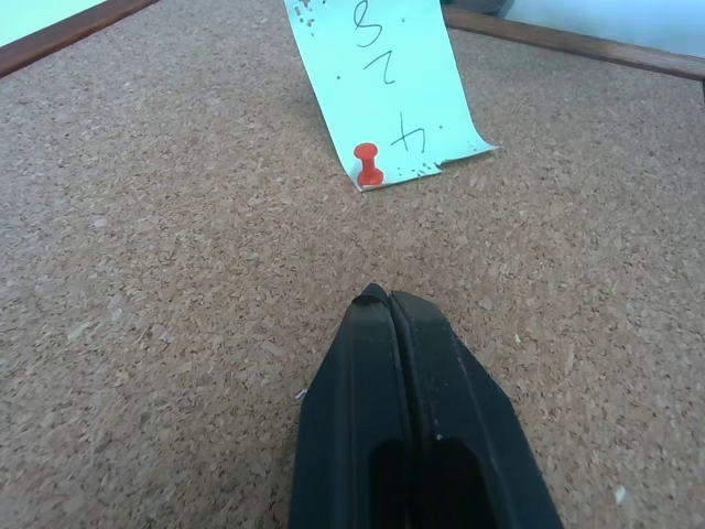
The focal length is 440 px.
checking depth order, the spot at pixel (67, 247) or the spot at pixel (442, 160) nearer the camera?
the spot at pixel (67, 247)
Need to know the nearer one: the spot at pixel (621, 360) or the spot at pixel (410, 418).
the spot at pixel (410, 418)
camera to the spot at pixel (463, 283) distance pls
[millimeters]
112 mm
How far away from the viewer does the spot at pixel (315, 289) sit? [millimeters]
110 mm
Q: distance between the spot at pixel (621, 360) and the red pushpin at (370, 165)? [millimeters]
83 mm
